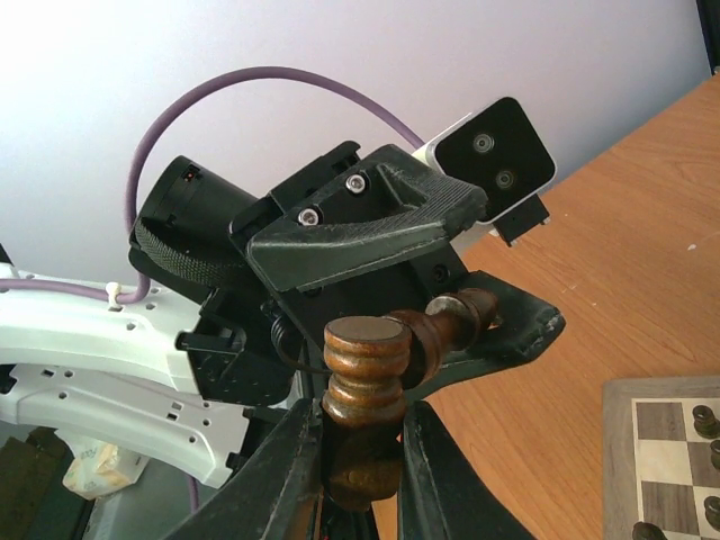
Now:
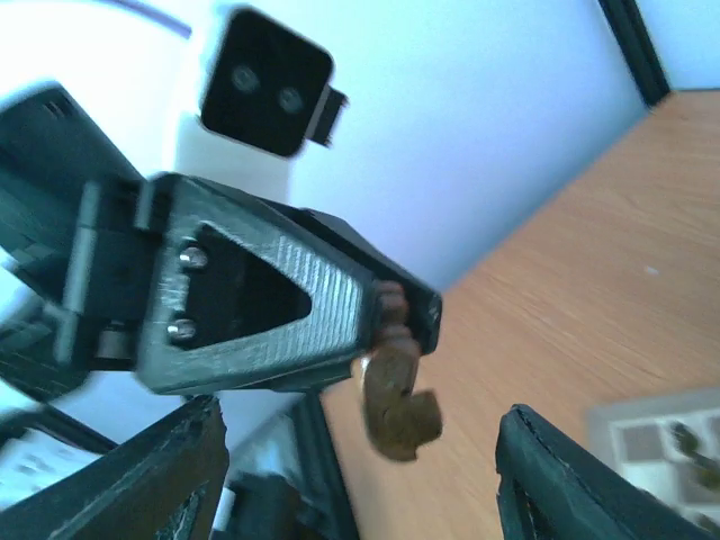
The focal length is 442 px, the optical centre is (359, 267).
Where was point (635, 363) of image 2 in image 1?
[661, 341]
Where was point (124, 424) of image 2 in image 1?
hidden
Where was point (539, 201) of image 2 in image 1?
[576, 162]
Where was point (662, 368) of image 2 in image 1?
[690, 348]
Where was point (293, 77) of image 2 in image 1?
moved
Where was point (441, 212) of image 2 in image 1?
hidden
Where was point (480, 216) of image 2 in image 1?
hidden
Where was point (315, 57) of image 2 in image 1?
moved
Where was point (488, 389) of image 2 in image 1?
hidden
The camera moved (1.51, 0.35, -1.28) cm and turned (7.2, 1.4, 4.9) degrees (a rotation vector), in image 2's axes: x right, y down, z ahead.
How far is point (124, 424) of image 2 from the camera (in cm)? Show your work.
Same point in image 1: hidden, so can't triangulate
Depth by eye ≈ 68.8 cm
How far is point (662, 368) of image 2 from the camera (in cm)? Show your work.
Same point in image 1: (690, 348)
Lens distortion: small
Without the rotation = (690, 348) rotated by (-7.2, -1.4, -4.9) degrees = (690, 376)
Disparity in x = 690 - 662 = 28 px
Pixels from centre = 690 - 359 = 331 px
Depth = (focal length * move right - pixels from centre * move ahead) / disparity = (442 * 1.51 - 331 * (-1.28)) / 28 = (667.42 - (-423.68)) / 28 = 1091.1 / 28 = 39.0 cm
